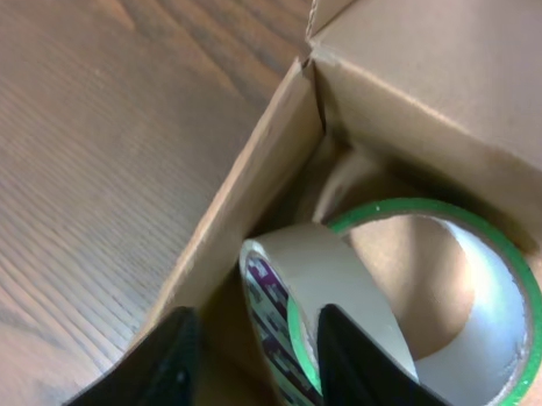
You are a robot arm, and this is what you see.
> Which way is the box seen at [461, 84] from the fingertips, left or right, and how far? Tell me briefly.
Around 2.1 inches to the right.
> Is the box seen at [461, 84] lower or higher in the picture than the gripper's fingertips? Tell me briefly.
In the picture, the box seen at [461, 84] appears higher than the gripper's fingertips.
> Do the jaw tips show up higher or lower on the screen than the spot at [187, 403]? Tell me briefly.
The jaw tips are higher in the photo.
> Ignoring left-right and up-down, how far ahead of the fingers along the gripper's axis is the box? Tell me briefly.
1.2 inches forward.
